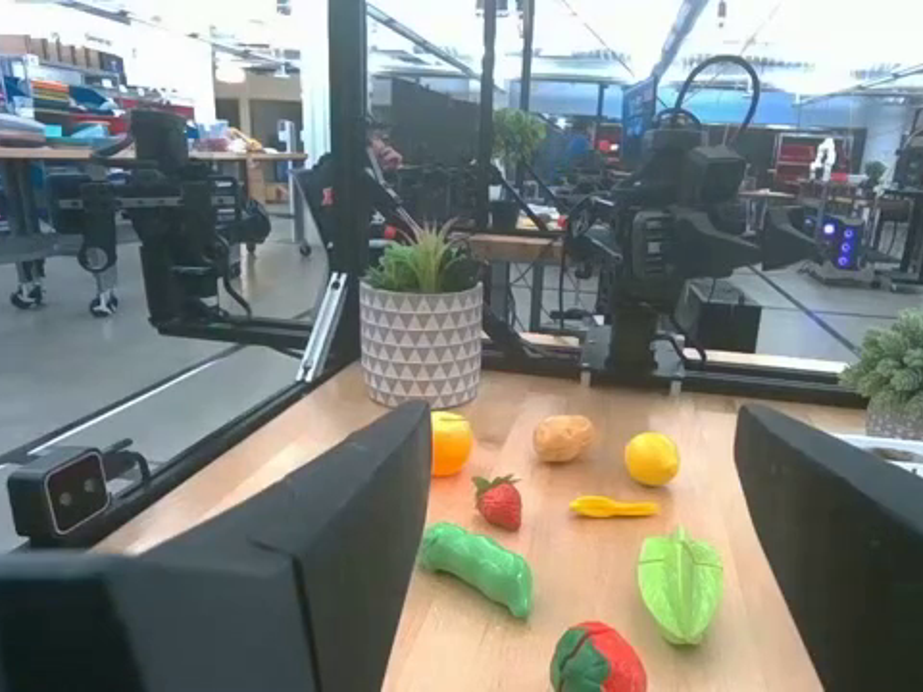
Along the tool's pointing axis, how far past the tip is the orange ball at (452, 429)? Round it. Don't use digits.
thirty-six centimetres
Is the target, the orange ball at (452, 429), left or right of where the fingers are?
left
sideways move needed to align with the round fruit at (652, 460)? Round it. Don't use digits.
ten centimetres right
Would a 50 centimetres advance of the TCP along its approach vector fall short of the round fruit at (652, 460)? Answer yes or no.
no
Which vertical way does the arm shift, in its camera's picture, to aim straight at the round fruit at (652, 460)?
down
